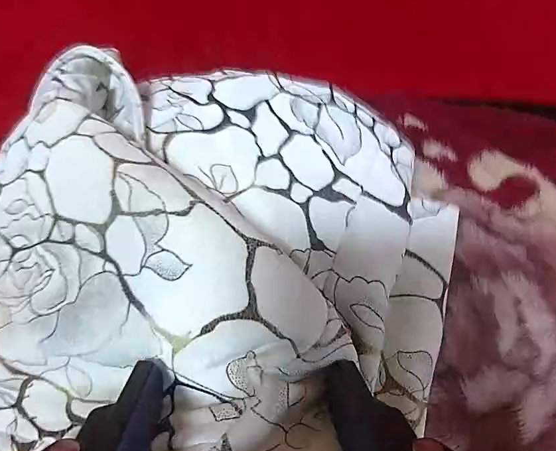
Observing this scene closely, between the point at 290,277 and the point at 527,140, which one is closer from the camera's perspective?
the point at 290,277

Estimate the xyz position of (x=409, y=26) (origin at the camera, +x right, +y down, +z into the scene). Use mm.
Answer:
(107, -161, 290)

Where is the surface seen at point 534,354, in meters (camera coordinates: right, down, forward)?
(0.105, 0.049, 0.136)

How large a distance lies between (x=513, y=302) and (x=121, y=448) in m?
0.157

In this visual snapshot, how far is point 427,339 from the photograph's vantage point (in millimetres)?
138

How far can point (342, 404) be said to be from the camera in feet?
0.325

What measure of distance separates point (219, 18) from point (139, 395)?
33.9cm

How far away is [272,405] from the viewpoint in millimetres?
108

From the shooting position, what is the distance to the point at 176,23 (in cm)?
35.2

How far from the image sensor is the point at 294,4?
315 millimetres

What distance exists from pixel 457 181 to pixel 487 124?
6.6cm

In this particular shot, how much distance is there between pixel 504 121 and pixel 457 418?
193 millimetres

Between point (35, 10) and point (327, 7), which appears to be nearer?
point (327, 7)

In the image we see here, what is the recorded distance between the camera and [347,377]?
4.19 inches

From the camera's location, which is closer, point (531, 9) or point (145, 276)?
point (145, 276)

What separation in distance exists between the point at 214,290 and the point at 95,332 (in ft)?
0.140

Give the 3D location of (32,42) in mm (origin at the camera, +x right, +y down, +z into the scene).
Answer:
(-300, -240, 408)

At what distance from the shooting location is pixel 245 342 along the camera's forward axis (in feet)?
0.368

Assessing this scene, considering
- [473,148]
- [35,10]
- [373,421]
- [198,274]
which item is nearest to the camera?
[373,421]

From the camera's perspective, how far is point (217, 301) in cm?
11.4

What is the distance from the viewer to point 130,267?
4.71 inches

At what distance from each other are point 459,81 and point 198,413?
298mm

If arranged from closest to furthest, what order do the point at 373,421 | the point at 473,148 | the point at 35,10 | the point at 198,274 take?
the point at 373,421 < the point at 198,274 < the point at 473,148 < the point at 35,10
